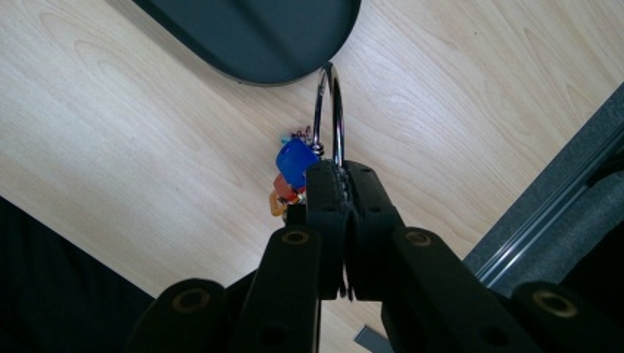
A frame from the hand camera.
Query: What depth would a depth sensor at the camera report for the grey floor strip at 559,199 (millimeters)?
Result: Looks like 1112 millimeters.
Query: Is pixel 449,72 less than 140 millimeters away from where the picture was taken?
Result: No
Query: Taking pixel 102,59 as the reference, how far behind it is pixel 512,24 in depth (millimeters)?
Result: Pixel 512,24 is farther by 47 millimeters.
Query: Check whether the distance from the camera to pixel 465,75 is below 400 millimeters.
Result: Yes
Query: How far is it from pixel 512,24 over to the grey floor strip at 559,199 (millimeters)?
Result: Around 1077 millimeters, point to point.
